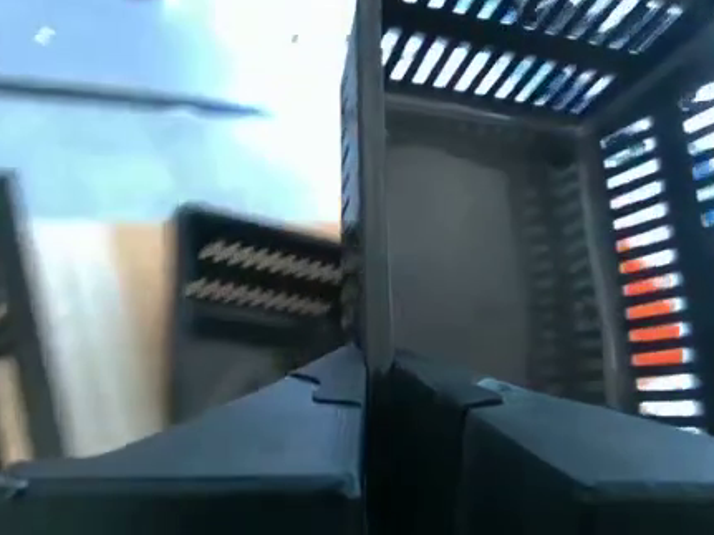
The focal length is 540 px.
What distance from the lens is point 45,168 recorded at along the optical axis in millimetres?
1265

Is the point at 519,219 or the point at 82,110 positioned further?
the point at 82,110

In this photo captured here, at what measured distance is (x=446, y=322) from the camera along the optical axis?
20.1cm

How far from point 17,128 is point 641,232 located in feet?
4.871

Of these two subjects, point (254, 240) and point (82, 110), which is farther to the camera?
point (82, 110)

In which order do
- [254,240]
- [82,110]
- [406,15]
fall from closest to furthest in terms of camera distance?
[406,15], [254,240], [82,110]

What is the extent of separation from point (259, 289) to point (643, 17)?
0.640ft

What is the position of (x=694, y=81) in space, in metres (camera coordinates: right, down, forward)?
(0.124, -0.068, 0.208)

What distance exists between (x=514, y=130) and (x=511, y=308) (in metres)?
0.078

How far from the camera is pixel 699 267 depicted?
0.657ft

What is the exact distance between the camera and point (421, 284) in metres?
0.200

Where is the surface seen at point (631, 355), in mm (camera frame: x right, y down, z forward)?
(103, 33, 208)

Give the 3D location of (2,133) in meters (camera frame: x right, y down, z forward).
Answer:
(-0.876, -0.332, 1.263)

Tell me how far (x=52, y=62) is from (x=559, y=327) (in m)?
1.700

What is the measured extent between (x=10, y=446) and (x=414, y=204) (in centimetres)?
28.9

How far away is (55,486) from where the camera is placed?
3.5cm

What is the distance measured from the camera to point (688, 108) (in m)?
0.210

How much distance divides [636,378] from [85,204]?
131.2 centimetres

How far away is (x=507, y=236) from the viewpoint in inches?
8.52

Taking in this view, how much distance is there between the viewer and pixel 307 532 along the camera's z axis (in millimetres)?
37

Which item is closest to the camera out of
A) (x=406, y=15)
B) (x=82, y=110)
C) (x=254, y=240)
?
(x=406, y=15)

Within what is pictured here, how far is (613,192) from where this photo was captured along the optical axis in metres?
0.231

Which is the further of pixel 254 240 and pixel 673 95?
pixel 254 240
